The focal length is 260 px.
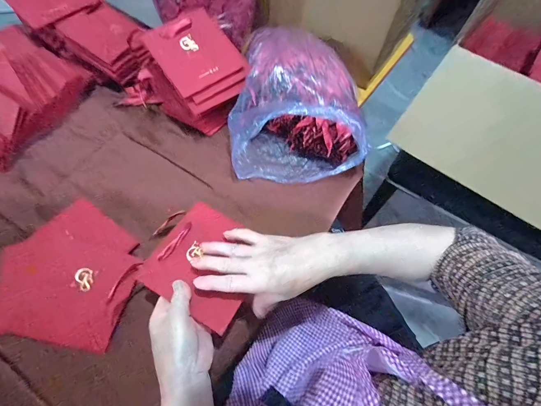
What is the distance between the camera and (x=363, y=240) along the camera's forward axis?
0.338m

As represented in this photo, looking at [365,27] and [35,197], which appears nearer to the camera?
[35,197]

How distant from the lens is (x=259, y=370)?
1.504 feet

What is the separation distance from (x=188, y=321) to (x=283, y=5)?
75.8 centimetres

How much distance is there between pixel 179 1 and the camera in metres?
0.585

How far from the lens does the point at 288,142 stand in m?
0.549

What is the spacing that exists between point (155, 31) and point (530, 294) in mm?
648

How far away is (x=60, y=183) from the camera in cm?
48.4

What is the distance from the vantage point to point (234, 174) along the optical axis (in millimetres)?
511

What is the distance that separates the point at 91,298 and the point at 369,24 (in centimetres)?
77.9

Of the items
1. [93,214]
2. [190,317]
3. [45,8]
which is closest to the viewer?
[190,317]

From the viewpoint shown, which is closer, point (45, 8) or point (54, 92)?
point (54, 92)

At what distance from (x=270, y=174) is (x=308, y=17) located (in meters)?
0.450

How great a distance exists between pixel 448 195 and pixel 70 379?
75.3cm

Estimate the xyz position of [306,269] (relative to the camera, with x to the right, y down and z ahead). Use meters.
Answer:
(0.043, 0.079, 0.312)

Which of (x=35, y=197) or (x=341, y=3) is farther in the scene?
(x=341, y=3)

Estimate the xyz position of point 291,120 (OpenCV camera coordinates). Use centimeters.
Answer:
(4.1, -16.1, 51.5)

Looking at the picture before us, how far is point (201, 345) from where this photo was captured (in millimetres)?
311

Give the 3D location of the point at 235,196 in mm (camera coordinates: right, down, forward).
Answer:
(-66, -12, 503)

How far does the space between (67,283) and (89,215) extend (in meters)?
0.118

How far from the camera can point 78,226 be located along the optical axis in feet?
1.463

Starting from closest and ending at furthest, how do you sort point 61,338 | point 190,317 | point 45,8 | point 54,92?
point 190,317, point 61,338, point 54,92, point 45,8

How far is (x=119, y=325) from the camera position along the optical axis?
0.390 metres
